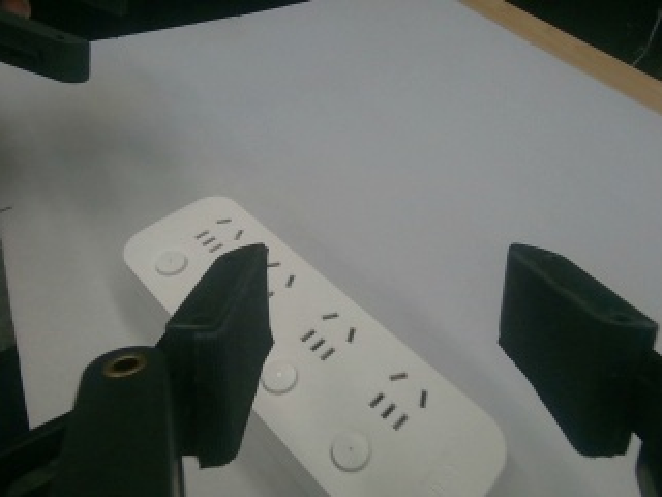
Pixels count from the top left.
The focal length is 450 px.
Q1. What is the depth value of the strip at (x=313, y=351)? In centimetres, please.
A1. 20.2

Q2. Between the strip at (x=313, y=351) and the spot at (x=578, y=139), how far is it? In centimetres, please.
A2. 30.4

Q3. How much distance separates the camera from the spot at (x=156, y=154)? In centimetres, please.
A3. 33.8

